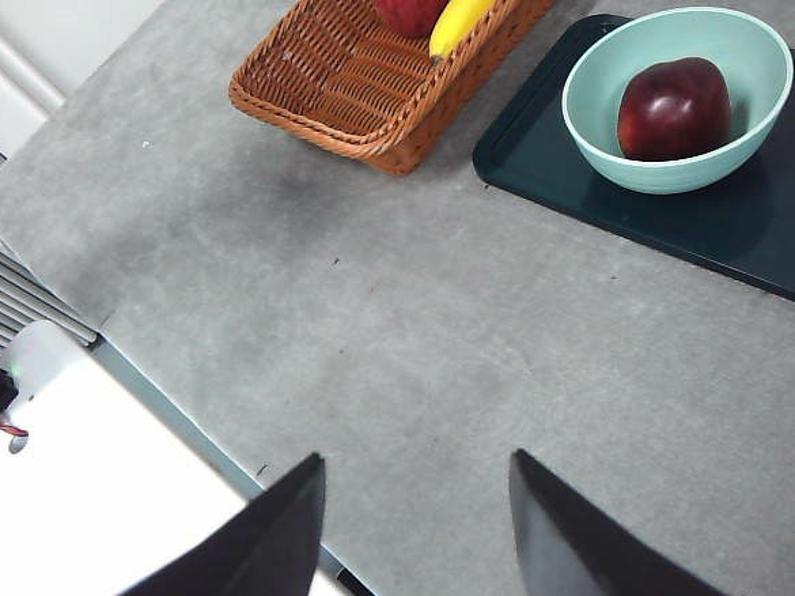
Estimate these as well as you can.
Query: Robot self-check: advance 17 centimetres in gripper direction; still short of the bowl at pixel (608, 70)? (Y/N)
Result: Y
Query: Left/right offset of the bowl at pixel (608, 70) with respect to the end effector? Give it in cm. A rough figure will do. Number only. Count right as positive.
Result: 12
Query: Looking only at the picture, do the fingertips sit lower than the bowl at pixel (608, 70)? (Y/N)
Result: Y
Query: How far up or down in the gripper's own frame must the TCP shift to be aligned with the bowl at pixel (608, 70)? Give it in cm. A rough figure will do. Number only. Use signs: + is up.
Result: 8
